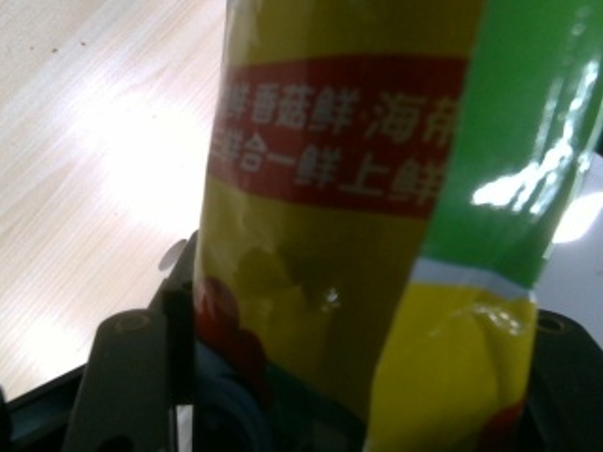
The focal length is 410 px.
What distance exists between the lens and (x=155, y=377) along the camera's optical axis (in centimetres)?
6.1

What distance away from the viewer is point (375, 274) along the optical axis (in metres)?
0.06

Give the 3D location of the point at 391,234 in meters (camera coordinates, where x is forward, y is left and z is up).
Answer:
(0.054, -0.011, -0.001)

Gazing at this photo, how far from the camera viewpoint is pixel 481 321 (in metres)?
0.06

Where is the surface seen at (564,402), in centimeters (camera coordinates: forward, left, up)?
(5.9, -3.7, -2.5)

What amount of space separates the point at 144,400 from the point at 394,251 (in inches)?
1.61

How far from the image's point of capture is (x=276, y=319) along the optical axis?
0.06 meters

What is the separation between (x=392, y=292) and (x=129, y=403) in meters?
0.04

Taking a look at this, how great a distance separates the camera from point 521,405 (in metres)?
0.06

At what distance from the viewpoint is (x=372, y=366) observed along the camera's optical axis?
0.06 meters

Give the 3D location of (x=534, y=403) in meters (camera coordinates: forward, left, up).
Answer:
(0.062, -0.034, -0.026)

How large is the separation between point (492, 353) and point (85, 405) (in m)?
0.06

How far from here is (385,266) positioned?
5.5 centimetres

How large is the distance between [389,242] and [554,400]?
0.03 m

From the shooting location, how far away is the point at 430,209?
2.08 inches

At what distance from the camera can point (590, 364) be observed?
0.07m
